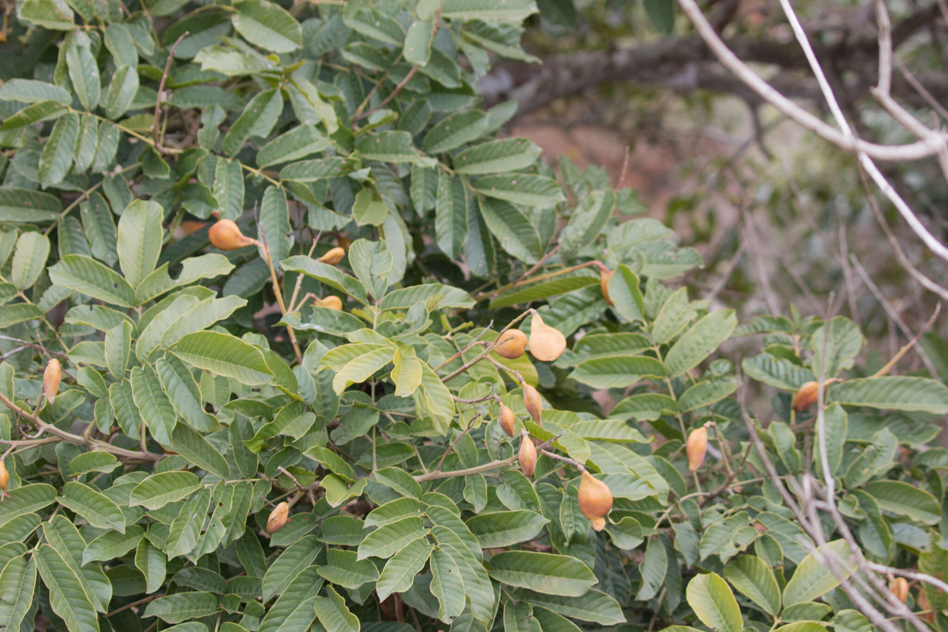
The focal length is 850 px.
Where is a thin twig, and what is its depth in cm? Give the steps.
Pixel: (892, 314)
Opposite edges: (850, 255), (938, 378)
Size in the image = sqrt((938 - 850)**2 + (378 - 255)**2) = 151 px
Physical size ~ 12.9 cm
Depth = focal length * physical size / size in the image = 850 * 12.9 / 151 = 72.6 cm
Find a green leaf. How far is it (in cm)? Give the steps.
Pixel: (544, 290)
Opposite edges: (490, 303), (597, 277)
Size in the image = sqrt((597 - 490)**2 + (303 - 277)**2) = 110 px
Physical size ~ 7.4 cm
Depth = focal length * physical size / size in the image = 850 * 7.4 / 110 = 57.2 cm
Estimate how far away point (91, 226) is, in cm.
56.5
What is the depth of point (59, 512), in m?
0.46
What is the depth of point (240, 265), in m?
0.58
